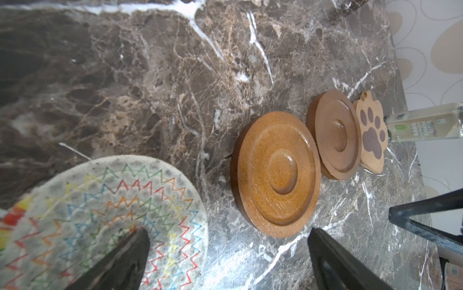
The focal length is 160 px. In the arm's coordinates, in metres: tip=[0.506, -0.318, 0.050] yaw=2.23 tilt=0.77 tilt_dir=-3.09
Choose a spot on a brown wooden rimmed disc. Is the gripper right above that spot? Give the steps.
Brown wooden rimmed disc: pixel (275, 161)
Where the gripper would land: (210, 226)
Error right in the picture: about 0.065 m
Error up in the picture: about 0.045 m
Picture right, in the arm's axes = (cos(yaw), sin(yaw)) = (cos(2.23), sin(2.23)) = (-0.612, 0.790)
Picture up, in the arm's axes = (-sin(yaw), cos(yaw)) = (-0.790, -0.612)
Move = error right * picture right + error up * picture up = 0.065 * (-0.612, 0.790) + 0.045 * (-0.790, -0.612) = (-0.075, 0.024) m
New position = tip + move = (0.506, -0.318) + (-0.075, 0.024) = (0.431, -0.294) m
Distance to move = sqrt((-0.075)^2 + 0.024^2) = 0.079 m
Lined up (within 0.02 m)? 0.079 >= 0.02, so no
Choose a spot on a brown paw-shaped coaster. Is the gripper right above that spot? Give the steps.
Brown paw-shaped coaster: pixel (369, 108)
Where the gripper would land: (210, 226)
Error right in the picture: about 0.277 m
Error up in the picture: about 0.131 m
Picture right, in the arm's axes = (cos(yaw), sin(yaw)) = (cos(2.23), sin(2.23)) = (-0.612, 0.790)
Picture up, in the arm's axes = (-sin(yaw), cos(yaw)) = (-0.790, -0.612)
Move = error right * picture right + error up * picture up = 0.277 * (-0.612, 0.790) + 0.131 * (-0.790, -0.612) = (-0.273, 0.139) m
New position = tip + move = (0.506, -0.318) + (-0.273, 0.139) = (0.233, -0.179) m
Distance to move = sqrt((-0.273)^2 + 0.139^2) = 0.306 m
Lined up (within 0.02 m)? 0.306 >= 0.02, so no
